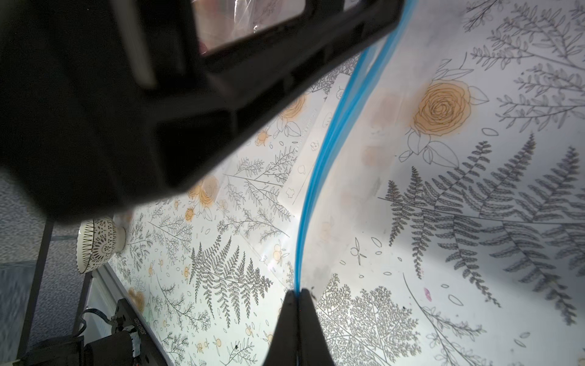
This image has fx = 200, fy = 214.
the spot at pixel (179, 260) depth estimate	32.3cm
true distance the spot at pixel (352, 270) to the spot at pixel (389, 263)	3.1cm
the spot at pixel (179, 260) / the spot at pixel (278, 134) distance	24.7cm
